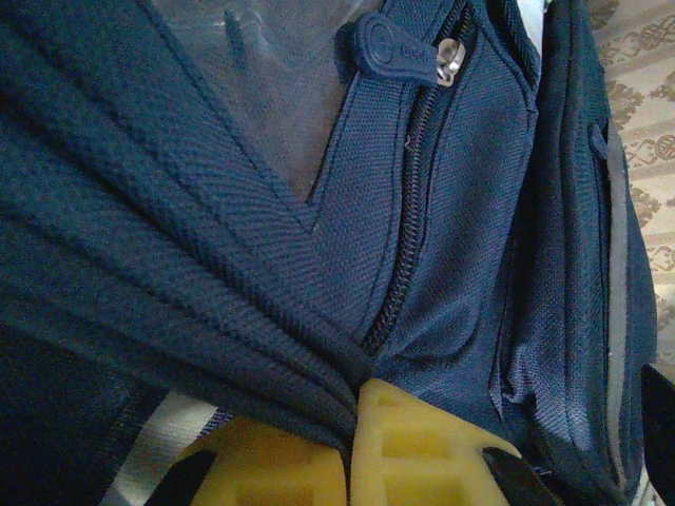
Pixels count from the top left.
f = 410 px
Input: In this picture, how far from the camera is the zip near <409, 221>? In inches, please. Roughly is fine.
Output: 5 inches.
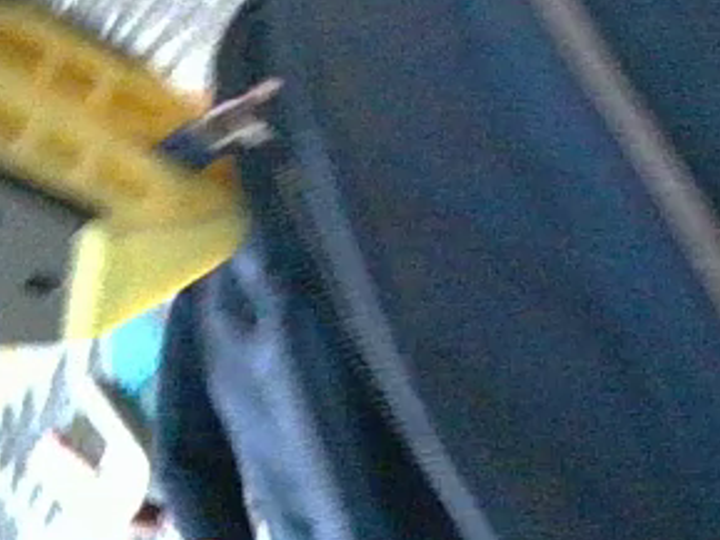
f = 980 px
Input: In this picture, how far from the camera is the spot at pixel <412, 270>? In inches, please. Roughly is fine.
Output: 6 inches.
